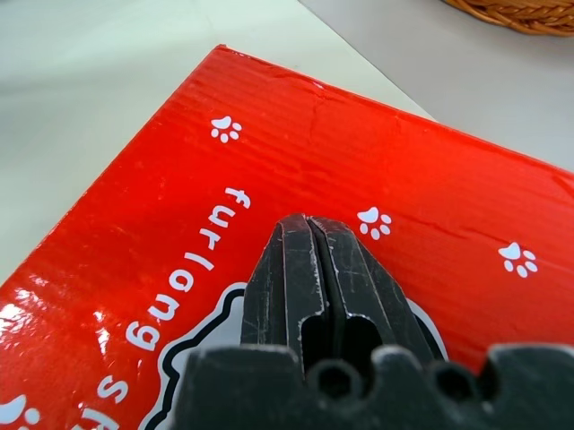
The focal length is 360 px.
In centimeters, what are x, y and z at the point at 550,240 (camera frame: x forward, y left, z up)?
(11.0, -8.3, -0.9)

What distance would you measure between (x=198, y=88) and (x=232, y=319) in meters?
0.093

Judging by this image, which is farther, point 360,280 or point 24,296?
point 24,296

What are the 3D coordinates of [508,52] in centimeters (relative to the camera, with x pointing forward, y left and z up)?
(25.4, -16.2, 11.5)

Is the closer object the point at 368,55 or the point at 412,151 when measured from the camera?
the point at 412,151

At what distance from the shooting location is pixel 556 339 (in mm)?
94

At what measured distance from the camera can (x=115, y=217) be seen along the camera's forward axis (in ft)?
0.369

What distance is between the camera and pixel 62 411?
8.9 cm

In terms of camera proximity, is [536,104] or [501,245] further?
[536,104]

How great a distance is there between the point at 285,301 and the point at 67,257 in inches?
3.03

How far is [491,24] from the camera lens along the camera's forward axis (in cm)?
26.8

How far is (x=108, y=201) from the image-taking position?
0.115 meters

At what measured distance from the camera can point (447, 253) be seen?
10.8cm

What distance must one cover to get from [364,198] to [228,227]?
0.046 metres

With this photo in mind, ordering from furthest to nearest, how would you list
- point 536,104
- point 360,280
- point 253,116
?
point 536,104
point 253,116
point 360,280

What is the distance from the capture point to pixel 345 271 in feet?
0.227

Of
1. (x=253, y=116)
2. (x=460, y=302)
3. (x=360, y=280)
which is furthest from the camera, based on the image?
(x=253, y=116)

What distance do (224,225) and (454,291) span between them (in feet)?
0.234

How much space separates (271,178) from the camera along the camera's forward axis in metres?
0.122

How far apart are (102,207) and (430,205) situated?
0.106 metres

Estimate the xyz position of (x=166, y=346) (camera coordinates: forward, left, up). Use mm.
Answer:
(94, 31, -36)

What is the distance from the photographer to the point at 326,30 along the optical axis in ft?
0.842

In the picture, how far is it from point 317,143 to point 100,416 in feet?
0.339
